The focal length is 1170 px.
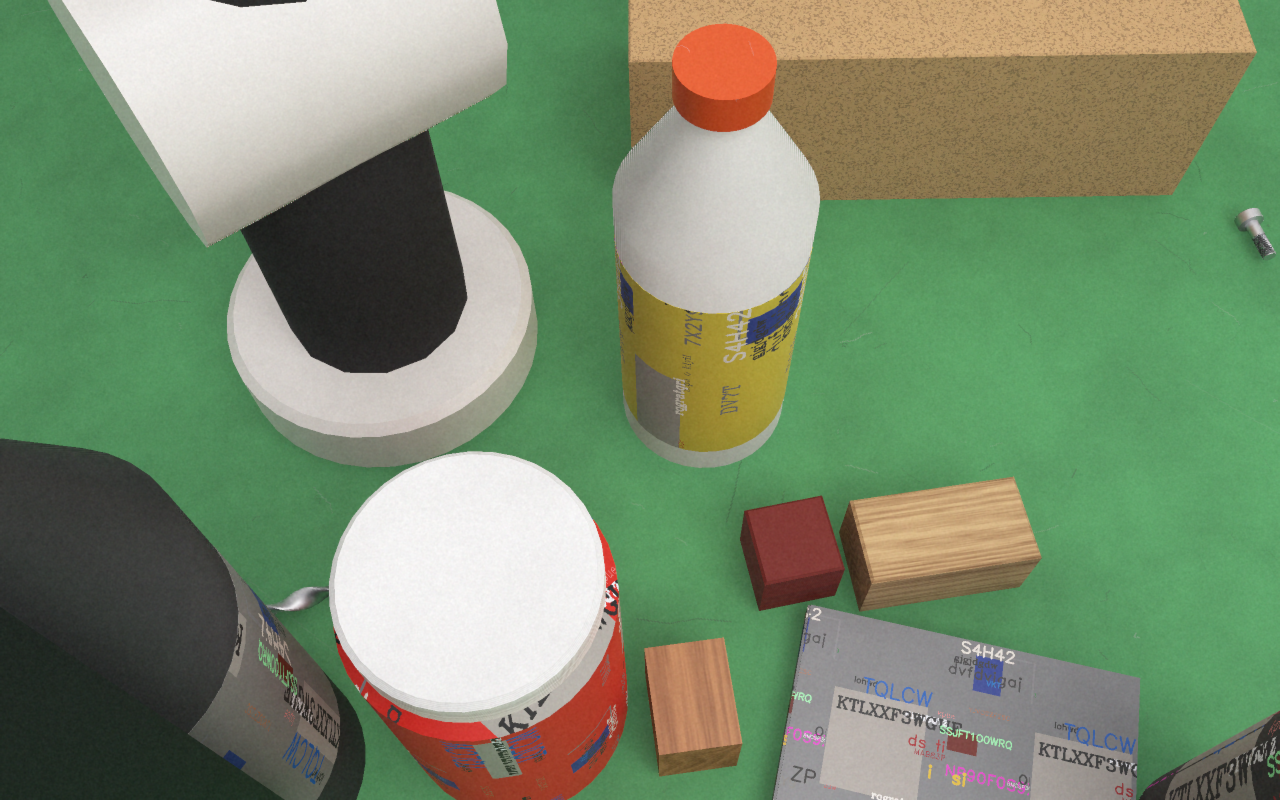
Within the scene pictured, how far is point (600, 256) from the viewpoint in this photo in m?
0.54

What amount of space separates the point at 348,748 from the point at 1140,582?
30.8 cm

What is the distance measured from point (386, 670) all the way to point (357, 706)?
147 millimetres

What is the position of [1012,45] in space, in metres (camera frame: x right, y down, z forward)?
(0.152, -0.145, 0.478)

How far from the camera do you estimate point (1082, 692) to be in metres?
0.43

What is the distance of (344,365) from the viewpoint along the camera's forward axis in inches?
18.43

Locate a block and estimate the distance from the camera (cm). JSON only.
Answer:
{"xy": [791, 553], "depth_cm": 43.7}

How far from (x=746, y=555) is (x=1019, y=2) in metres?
0.26

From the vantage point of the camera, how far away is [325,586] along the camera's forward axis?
0.46 metres

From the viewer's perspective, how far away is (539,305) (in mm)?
530

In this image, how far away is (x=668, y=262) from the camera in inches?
14.60

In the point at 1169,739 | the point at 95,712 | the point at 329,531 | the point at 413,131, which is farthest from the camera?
the point at 329,531

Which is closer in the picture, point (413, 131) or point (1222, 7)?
point (413, 131)

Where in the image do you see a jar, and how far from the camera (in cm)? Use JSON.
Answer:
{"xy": [485, 626], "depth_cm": 31.3}

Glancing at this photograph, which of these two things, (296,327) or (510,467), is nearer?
(510,467)

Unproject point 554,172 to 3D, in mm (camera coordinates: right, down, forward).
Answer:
(-42, -110, 568)

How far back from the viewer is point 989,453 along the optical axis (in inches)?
19.29

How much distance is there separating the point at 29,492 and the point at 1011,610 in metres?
0.35

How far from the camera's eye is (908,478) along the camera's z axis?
0.48 m
